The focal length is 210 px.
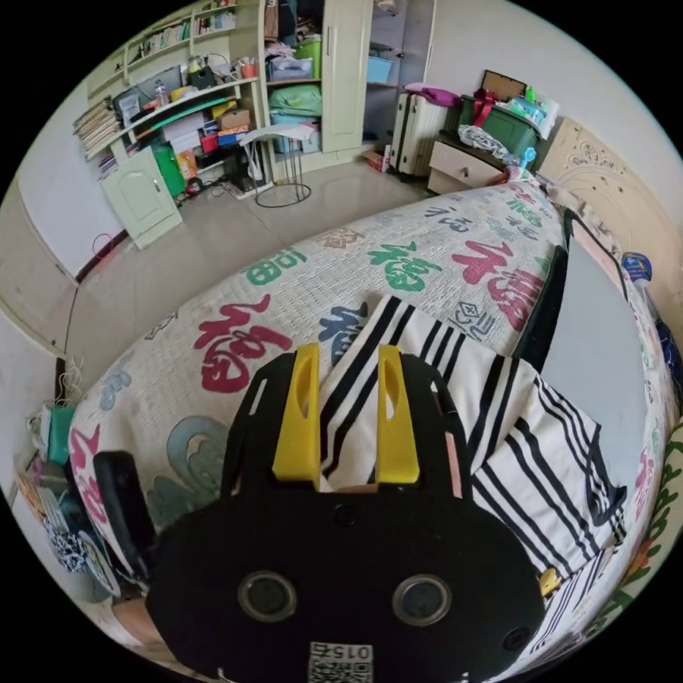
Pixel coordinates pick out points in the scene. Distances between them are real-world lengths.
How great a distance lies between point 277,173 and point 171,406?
8.907 feet

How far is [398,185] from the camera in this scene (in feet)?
6.620

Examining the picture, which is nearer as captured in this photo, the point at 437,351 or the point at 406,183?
the point at 437,351

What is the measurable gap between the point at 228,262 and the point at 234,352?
1442 millimetres

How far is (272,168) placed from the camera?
6.268ft

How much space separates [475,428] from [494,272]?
389mm

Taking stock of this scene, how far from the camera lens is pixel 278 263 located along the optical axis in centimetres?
41.0

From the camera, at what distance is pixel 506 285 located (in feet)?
1.313

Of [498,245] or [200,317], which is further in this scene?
[498,245]

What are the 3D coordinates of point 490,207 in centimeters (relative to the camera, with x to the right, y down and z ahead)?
(58.7, -54.5, 63.2)

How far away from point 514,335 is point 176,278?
2005 mm

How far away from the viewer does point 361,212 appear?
1690 millimetres

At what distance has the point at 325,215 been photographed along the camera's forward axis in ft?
5.461

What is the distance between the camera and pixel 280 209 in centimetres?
173.7

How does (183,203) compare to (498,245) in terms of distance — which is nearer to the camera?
(498,245)

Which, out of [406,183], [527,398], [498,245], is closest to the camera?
[527,398]

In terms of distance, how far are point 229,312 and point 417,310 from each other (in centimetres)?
32.1

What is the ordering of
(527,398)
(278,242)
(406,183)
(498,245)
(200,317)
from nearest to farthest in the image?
(527,398) < (200,317) < (498,245) < (278,242) < (406,183)

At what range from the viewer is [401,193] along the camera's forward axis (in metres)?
1.920

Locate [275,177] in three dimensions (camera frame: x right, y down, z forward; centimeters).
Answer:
(-77.2, -189.5, 201.5)

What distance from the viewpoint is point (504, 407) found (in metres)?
0.244

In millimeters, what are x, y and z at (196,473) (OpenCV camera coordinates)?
(-198, 174, 217)

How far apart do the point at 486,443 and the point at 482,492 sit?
6.7 cm
